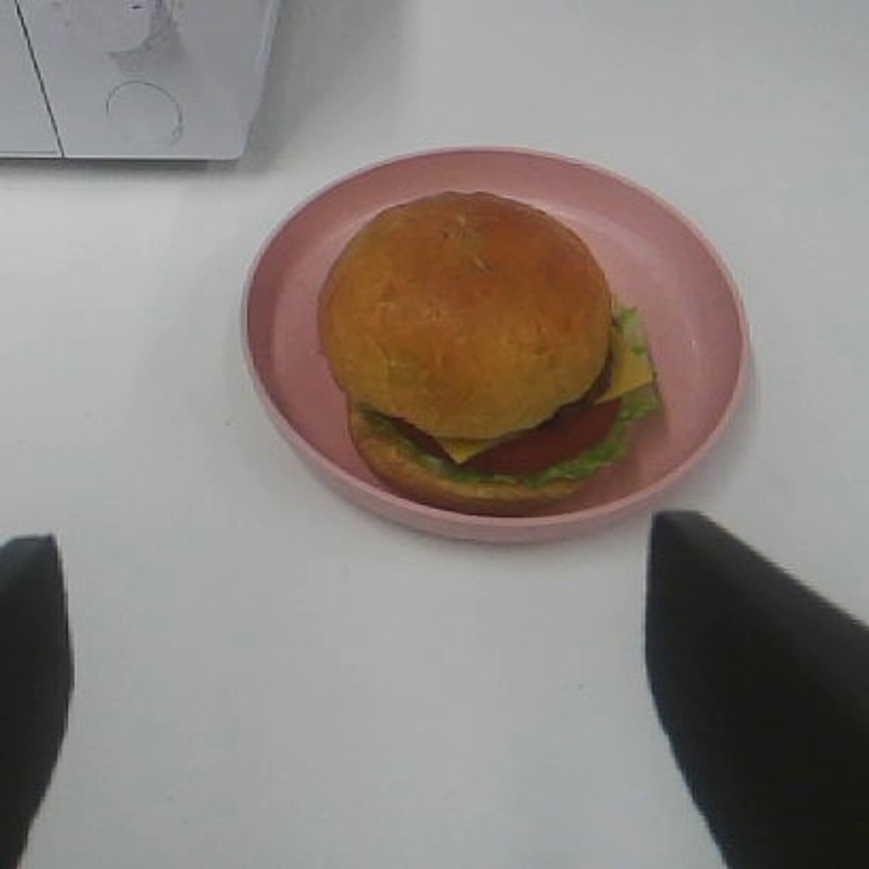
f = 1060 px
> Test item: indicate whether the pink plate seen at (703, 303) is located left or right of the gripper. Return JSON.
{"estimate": "right"}
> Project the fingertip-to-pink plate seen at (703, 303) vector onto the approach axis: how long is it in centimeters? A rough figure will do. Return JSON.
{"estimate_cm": 32}
